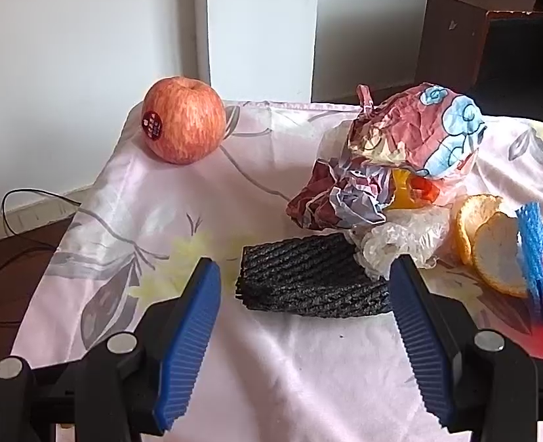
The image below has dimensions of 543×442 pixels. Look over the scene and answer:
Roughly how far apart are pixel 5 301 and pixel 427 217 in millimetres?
923

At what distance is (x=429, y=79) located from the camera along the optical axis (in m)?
0.927

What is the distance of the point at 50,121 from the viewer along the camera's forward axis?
0.849 meters

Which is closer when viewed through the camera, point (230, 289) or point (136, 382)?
point (136, 382)

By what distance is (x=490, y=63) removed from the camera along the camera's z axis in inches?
31.68

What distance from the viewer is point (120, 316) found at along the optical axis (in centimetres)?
25.3

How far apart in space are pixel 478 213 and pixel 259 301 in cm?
18.8

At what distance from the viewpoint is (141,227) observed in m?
0.314

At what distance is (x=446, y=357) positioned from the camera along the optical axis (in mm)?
77

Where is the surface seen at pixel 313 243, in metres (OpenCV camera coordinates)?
(0.028, 0.016, 0.274)

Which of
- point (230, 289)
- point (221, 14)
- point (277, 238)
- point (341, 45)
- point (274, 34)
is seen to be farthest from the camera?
point (341, 45)

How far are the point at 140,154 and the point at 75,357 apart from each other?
21.6 cm

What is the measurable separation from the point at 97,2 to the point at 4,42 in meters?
0.230

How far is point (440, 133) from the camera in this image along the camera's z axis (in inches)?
10.06

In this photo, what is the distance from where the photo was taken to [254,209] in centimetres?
33.4

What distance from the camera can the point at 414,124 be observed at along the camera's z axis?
0.841ft

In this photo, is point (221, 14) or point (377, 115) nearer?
point (377, 115)

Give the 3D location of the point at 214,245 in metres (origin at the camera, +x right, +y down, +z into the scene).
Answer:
(-0.043, 0.019, 0.303)

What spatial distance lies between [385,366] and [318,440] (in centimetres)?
6.4

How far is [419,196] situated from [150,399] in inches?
10.26

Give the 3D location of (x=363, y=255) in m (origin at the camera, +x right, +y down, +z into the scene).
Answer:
(0.058, 0.023, 0.251)

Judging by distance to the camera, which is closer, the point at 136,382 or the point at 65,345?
the point at 136,382

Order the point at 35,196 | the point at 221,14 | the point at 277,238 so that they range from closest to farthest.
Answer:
the point at 277,238, the point at 221,14, the point at 35,196
